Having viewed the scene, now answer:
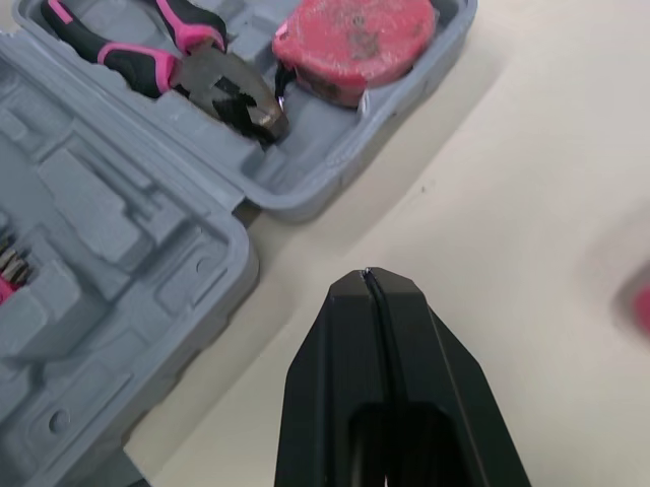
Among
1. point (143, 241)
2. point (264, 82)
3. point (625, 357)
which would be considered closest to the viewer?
point (625, 357)

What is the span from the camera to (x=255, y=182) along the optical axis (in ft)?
0.499

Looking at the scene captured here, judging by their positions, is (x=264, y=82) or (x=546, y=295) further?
(x=264, y=82)

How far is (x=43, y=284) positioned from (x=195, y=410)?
0.070m

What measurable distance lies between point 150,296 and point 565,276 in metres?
0.141

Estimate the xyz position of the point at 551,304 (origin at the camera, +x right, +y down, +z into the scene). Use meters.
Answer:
(0.073, 0.020, 0.130)

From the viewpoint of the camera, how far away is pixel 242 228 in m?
0.133

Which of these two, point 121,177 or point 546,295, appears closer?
point 546,295

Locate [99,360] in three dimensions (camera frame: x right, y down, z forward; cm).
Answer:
(-7.7, 3.9, 13.5)

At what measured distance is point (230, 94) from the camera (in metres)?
0.162

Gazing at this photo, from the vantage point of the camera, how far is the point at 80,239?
0.488ft

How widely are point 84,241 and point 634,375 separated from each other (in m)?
0.186

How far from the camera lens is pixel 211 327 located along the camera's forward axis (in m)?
0.130

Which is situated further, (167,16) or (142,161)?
(167,16)

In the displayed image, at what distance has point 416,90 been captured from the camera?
0.494 ft

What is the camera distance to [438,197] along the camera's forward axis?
0.148 metres

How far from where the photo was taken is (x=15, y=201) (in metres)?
0.169

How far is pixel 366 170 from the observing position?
0.157 m

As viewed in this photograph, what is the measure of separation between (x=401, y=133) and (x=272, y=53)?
70 mm

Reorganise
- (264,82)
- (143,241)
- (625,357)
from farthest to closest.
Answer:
(264,82) → (143,241) → (625,357)

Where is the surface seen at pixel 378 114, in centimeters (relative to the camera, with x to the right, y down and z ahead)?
(1.8, -4.7, 14.3)

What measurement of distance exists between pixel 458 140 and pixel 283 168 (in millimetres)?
69

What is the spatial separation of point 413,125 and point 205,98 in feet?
0.283
